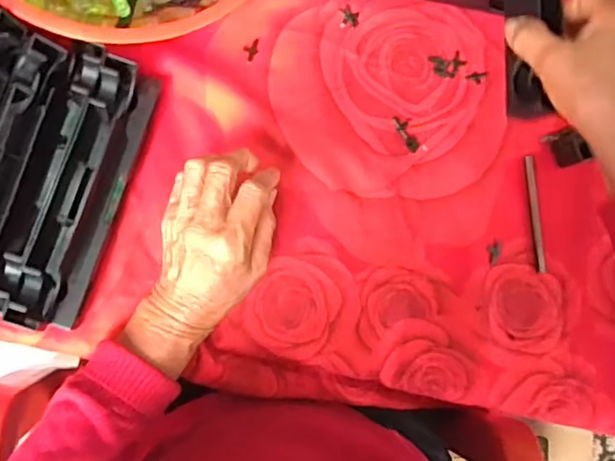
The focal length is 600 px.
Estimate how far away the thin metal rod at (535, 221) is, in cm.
49.4
